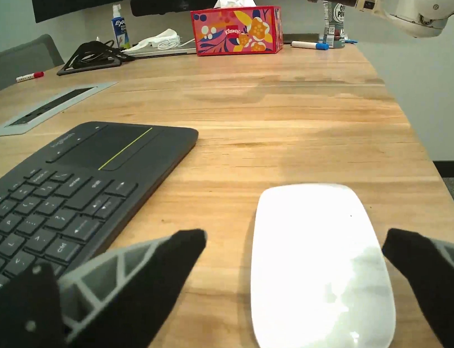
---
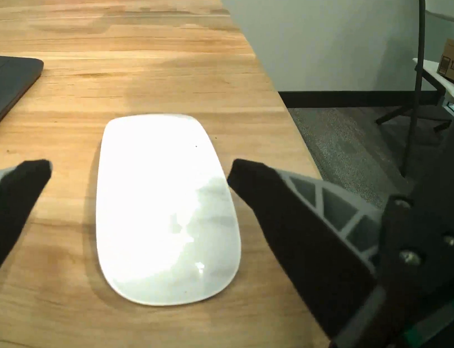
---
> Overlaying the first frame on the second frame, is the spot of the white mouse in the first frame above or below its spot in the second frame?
below
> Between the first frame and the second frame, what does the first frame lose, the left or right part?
right
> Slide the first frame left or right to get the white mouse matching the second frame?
left
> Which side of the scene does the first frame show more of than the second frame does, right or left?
left
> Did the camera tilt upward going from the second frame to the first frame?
yes
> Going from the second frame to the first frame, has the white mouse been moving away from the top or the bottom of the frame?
the top
